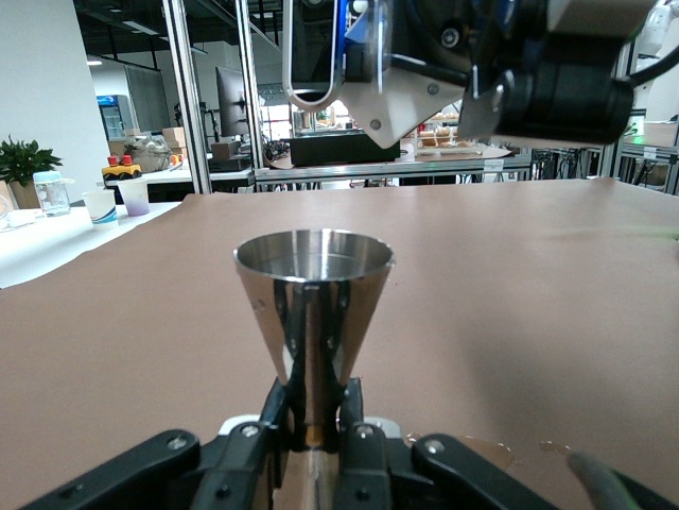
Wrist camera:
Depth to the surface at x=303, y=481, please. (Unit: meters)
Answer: The depth is 0.133 meters.
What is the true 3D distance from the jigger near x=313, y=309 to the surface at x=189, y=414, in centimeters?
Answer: 25.8 centimeters or so.
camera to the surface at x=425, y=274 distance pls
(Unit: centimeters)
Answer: Roughly 54.9 centimeters.
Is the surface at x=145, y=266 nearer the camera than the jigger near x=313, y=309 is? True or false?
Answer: false
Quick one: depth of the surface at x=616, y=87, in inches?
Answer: About 6.2 inches from the camera.
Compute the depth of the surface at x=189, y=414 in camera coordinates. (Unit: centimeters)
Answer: Estimated at 31.0 centimeters.
